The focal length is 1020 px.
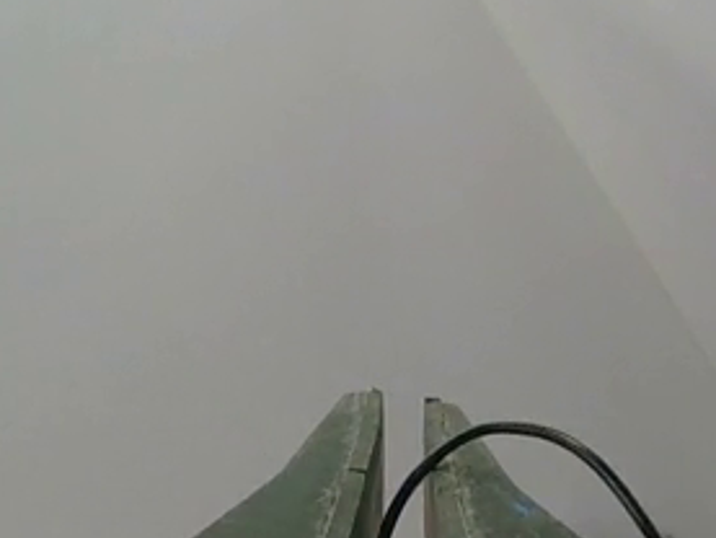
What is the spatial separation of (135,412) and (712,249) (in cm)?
52.0

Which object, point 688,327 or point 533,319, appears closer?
point 533,319

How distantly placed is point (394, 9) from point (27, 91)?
1.067 ft

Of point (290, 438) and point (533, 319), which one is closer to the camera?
point (290, 438)

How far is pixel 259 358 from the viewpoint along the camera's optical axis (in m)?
0.774

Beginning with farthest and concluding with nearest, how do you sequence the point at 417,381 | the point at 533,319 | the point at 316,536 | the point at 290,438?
1. the point at 533,319
2. the point at 417,381
3. the point at 290,438
4. the point at 316,536

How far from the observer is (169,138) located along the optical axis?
778mm

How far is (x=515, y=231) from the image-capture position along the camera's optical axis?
2.968ft

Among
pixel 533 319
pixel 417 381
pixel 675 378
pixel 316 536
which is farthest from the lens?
pixel 675 378

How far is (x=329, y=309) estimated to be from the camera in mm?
809

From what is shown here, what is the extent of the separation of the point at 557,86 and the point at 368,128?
0.626 feet

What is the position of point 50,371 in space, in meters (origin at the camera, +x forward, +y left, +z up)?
(0.706, 0.210, -0.071)

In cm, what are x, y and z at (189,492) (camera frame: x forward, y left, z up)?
(72.9, 11.9, -16.0)

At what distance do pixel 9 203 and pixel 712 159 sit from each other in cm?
55.8

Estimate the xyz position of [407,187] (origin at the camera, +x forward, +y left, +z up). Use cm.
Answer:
(86.3, -4.3, 6.8)

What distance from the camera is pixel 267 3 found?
2.754 feet

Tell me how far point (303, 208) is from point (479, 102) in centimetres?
20.9

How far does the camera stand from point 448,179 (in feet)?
2.902

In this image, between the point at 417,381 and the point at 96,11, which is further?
the point at 417,381

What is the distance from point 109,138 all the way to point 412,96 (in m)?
0.267

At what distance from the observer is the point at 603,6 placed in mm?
840

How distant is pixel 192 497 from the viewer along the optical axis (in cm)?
72.9

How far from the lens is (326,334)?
2.634 ft
